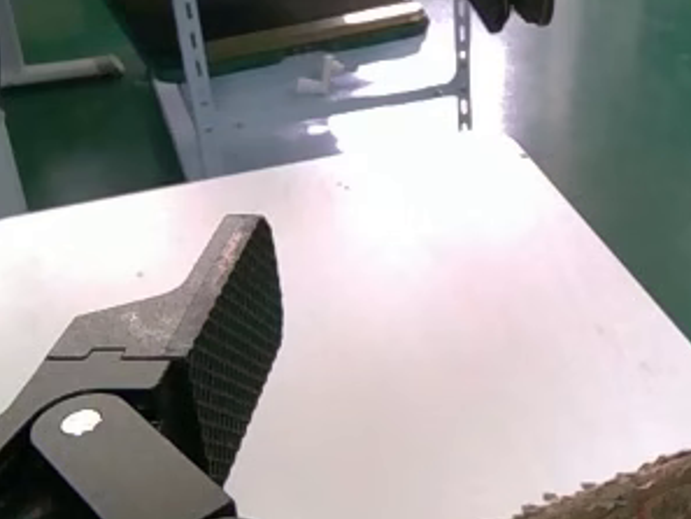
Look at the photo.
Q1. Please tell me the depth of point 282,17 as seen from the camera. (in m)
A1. Looks like 1.923 m.

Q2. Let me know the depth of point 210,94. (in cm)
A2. 190.8 cm.

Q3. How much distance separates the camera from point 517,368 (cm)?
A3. It's about 86.9 cm away.

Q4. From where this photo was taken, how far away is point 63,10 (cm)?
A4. The camera is 332.1 cm from point 63,10.

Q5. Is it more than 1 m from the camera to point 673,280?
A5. Yes.

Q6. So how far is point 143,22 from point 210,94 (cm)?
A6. Best guess: 24.7 cm.

